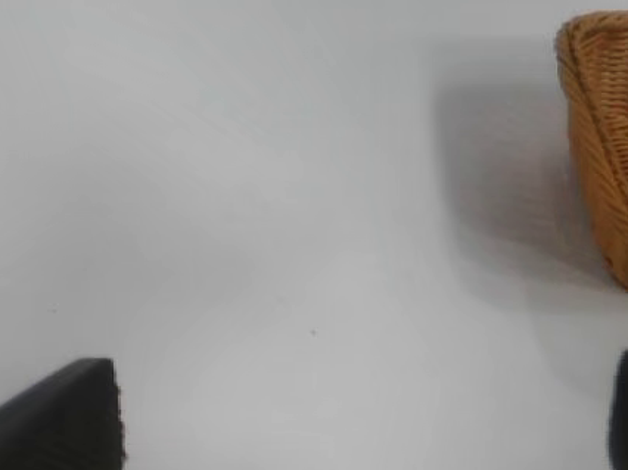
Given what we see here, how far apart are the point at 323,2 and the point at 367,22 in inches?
1.75

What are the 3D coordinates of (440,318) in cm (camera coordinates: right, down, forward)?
(7.3, 4.8, 43.4)

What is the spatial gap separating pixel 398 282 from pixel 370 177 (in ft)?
0.29

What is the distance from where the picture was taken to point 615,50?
0.48 metres

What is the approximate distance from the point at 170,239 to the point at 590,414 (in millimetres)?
263

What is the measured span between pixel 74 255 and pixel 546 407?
0.28m

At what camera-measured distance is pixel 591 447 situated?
382mm

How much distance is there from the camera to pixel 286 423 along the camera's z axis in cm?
39.3

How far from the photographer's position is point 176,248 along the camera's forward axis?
0.47 meters

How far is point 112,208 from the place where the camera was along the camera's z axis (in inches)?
19.22

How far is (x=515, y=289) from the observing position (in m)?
0.45

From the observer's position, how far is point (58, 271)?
1.497 ft

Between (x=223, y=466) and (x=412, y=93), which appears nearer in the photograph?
(x=223, y=466)

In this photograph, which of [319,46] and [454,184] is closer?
[454,184]

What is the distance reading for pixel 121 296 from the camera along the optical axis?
17.50 inches

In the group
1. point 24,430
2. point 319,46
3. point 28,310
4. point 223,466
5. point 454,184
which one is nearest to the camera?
point 24,430

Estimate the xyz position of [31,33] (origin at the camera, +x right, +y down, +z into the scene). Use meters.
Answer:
(-0.212, -0.152, 0.601)

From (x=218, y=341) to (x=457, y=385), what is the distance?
0.436 feet

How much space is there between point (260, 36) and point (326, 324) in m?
0.27

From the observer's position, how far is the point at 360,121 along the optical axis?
54.2cm

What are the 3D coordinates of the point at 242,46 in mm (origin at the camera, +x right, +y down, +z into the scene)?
(-54, -145, 596)

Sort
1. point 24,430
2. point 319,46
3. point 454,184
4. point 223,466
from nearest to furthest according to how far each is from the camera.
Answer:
point 24,430 → point 223,466 → point 454,184 → point 319,46

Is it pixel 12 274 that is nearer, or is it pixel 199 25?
pixel 12 274
